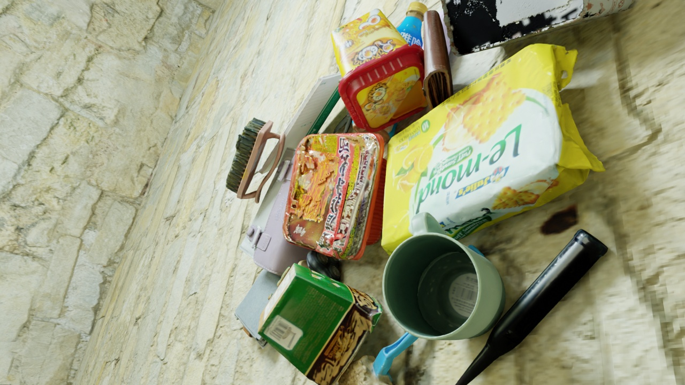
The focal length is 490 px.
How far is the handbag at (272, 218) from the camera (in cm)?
80.4
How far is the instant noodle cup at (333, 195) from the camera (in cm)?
67.6
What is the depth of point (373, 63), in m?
0.59
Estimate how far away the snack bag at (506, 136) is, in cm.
51.1
